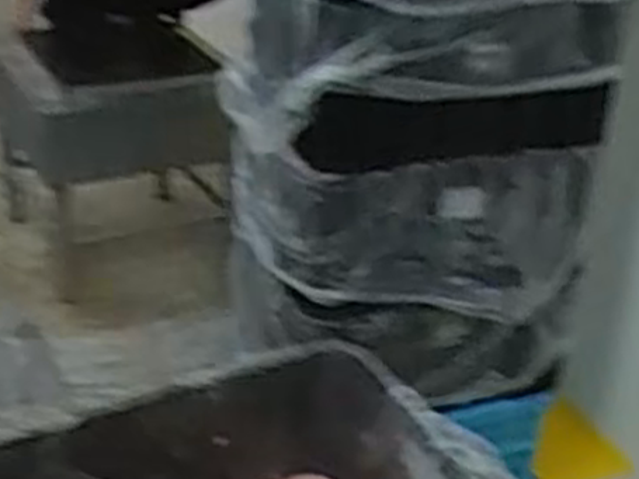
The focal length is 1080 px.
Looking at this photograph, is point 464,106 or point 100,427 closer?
point 100,427

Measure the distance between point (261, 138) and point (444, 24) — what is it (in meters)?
0.369

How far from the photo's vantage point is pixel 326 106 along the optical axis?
60.38 inches

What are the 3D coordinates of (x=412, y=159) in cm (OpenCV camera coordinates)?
(13.8, -11.9, 160.0)

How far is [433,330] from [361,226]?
24.2 cm

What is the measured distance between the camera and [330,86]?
1.485m

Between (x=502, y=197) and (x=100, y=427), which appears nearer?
(x=100, y=427)

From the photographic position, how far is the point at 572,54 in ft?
5.047

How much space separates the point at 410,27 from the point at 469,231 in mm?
335

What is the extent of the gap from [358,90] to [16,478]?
704 mm

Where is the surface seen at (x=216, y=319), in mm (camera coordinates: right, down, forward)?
(-237, 187, 2574)

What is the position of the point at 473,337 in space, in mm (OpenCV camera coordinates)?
(247, 157, 1719)

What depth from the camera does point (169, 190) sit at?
2.745 m

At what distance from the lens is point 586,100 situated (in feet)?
5.312

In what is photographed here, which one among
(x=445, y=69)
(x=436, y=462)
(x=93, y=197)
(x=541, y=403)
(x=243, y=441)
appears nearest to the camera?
(x=436, y=462)

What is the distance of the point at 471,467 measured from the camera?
98.5 cm

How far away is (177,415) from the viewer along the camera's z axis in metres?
1.101

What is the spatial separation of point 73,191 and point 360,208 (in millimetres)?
1278

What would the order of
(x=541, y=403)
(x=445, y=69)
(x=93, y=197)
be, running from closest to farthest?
(x=445, y=69) → (x=541, y=403) → (x=93, y=197)

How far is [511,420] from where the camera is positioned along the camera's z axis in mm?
1893

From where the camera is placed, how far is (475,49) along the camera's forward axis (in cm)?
151.2

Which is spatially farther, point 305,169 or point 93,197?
point 93,197

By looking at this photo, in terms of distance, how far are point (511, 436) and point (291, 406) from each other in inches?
34.96
